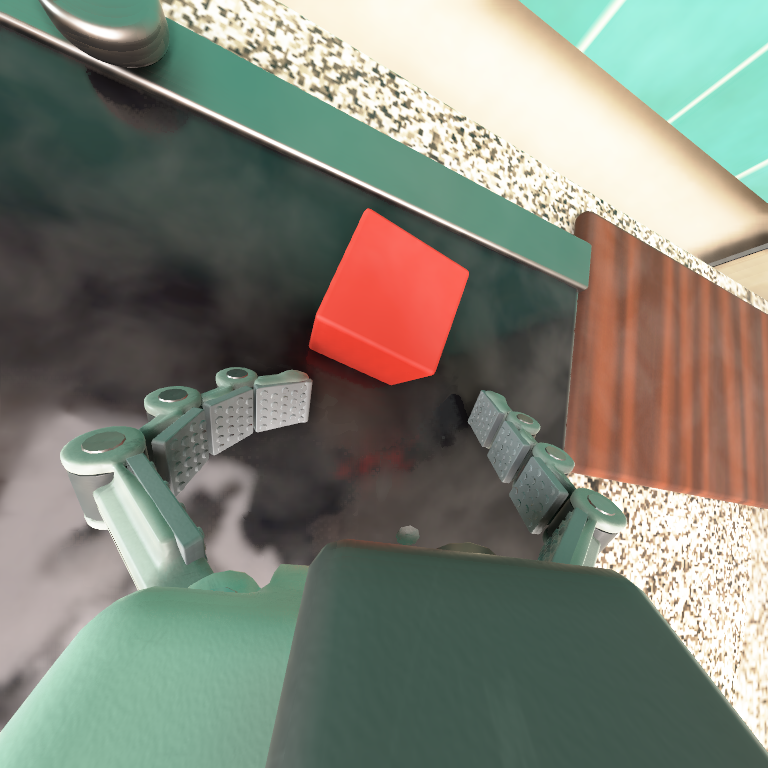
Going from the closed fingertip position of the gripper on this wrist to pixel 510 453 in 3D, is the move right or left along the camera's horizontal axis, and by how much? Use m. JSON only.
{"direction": "right", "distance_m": 0.057}

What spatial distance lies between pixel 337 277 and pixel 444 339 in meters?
0.047

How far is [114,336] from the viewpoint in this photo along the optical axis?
11.5 centimetres

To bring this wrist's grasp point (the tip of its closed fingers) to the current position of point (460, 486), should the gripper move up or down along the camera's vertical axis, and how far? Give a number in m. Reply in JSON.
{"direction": "down", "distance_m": 0.058}

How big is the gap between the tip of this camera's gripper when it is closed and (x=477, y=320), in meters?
0.082

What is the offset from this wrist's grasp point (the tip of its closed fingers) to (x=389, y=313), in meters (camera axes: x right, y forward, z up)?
(0.005, -0.048, 0.030)

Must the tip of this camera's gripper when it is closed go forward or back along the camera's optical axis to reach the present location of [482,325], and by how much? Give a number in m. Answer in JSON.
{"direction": "forward", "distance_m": 0.027}

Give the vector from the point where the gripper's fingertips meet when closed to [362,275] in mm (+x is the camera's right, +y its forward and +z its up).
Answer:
(-5, -50, 43)

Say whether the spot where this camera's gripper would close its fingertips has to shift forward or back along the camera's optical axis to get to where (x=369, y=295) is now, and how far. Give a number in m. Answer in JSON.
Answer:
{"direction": "back", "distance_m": 0.050}

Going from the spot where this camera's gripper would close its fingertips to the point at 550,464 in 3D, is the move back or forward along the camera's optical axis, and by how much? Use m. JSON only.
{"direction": "back", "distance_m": 0.048}

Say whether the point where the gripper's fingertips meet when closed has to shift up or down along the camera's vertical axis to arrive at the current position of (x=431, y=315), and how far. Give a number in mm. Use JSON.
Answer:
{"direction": "up", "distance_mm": 31}

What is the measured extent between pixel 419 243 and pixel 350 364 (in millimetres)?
64

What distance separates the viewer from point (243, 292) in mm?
132

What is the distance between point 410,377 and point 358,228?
62 millimetres

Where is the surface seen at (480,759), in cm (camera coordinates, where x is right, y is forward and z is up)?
(0.5, 1.4, -1.9)

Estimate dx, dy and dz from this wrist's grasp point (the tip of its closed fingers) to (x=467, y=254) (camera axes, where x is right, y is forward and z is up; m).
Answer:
(0.058, 0.028, 0.088)

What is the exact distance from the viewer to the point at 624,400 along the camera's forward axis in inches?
8.58

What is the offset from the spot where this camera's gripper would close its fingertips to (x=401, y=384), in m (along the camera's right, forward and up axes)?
(0.013, 0.005, 0.003)

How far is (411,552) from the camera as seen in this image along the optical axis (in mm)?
23

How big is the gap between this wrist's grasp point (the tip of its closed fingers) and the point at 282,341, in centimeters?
5.6
